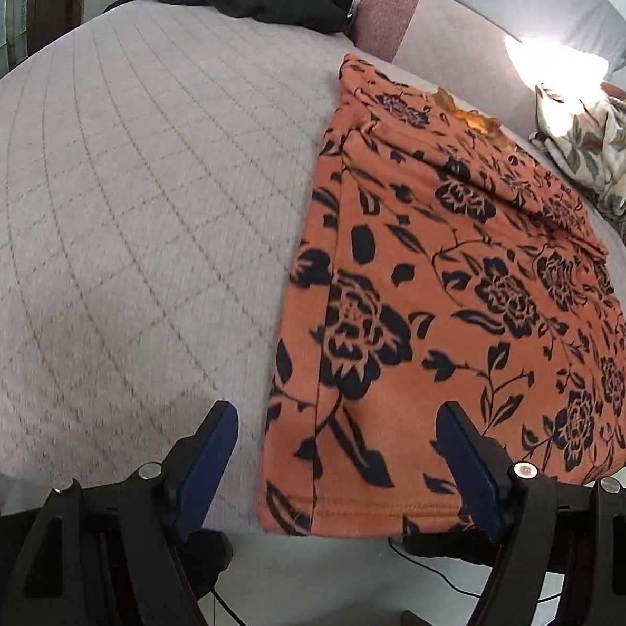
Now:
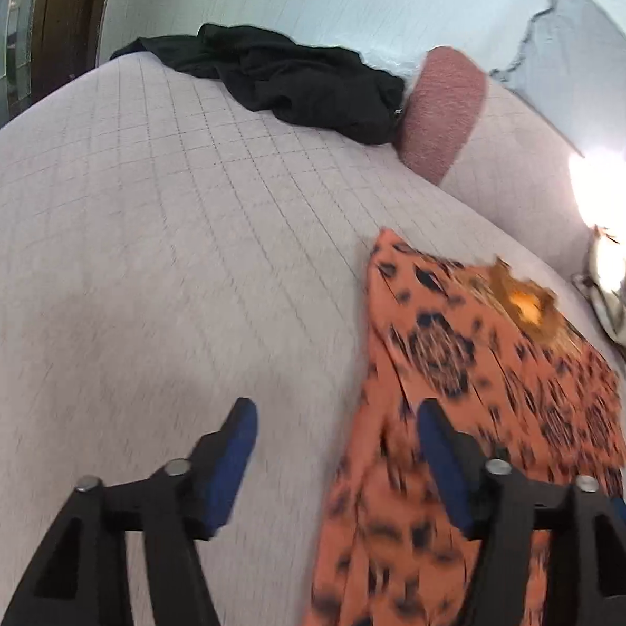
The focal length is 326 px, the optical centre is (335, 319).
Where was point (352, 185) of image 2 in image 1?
[318, 51]
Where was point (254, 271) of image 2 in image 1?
[256, 73]
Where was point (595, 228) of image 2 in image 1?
[536, 89]
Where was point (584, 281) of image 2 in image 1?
[538, 136]
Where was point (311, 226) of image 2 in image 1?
[291, 62]
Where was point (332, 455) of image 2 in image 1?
[320, 139]
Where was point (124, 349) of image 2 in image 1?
[174, 96]
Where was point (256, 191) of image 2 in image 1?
[249, 49]
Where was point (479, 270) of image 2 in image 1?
[424, 93]
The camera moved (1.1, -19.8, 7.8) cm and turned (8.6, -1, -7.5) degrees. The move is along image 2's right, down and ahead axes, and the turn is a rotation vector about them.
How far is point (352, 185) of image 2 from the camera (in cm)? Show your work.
Match in image 1: (318, 51)
Lens distortion: too large to triangulate
Depth by eye ≈ 35.0 cm
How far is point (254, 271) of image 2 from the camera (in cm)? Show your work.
Match in image 1: (256, 73)
Lens distortion: too large to triangulate
Depth by eye ≈ 23.1 cm
